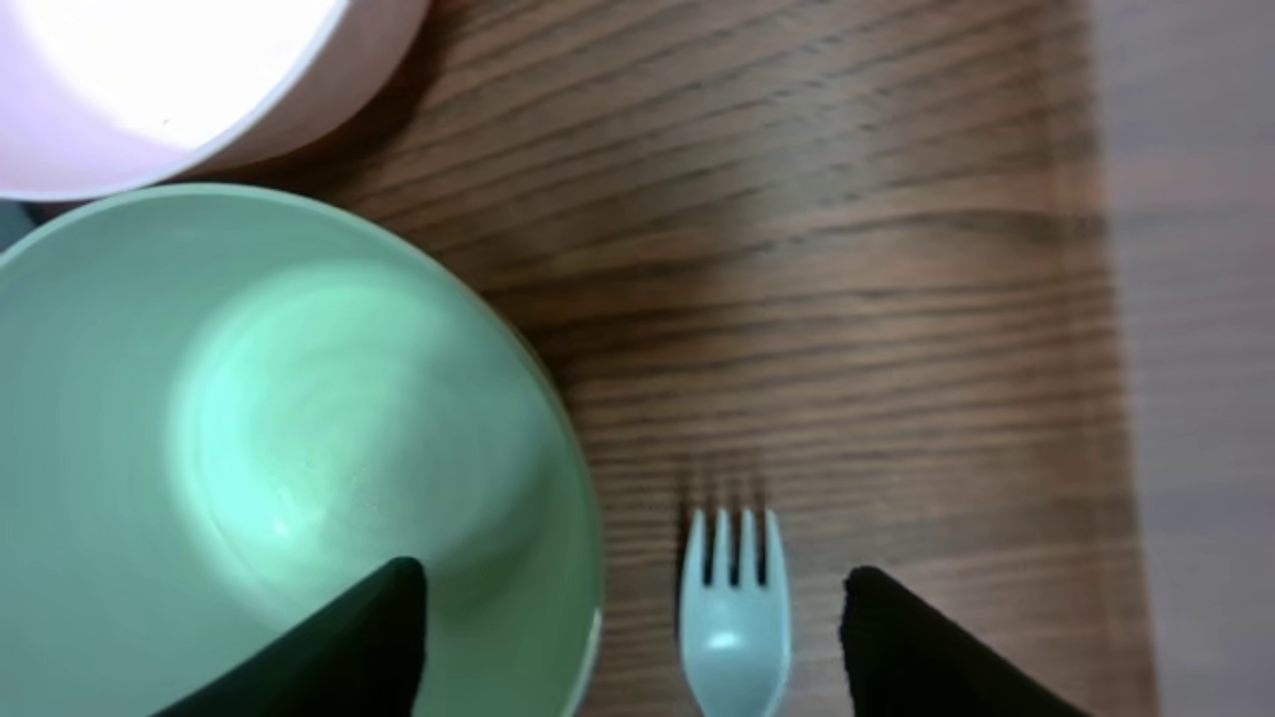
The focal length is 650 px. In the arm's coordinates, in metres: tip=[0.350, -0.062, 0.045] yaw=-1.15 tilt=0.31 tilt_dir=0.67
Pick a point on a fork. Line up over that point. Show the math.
Fork: at (736, 618)
Spot straight below the gripper: (655, 472)
Gap right in the picture ≈ 0.019 m
Gap up in the picture ≈ -0.031 m
Picture right, in the arm's axes = (cos(yaw), sin(yaw)) = (cos(-1.15), sin(-1.15)) = (0.408, -0.913)
Picture up, in the arm's axes = (-sin(yaw), cos(yaw)) = (0.913, 0.408)
Move = gap right * picture right + gap up * picture up = 0.019 * (0.408, -0.913) + (-0.031) * (0.913, 0.408) = (-0.021, -0.030) m
Goal = tip + move = (0.350, -0.062) + (-0.021, -0.030) = (0.329, -0.092) m
Length of the move = sqrt((-0.021)^2 + (-0.030)^2) = 0.037 m
Already lined up (within 0.02 m)? 0.037 >= 0.02, so no
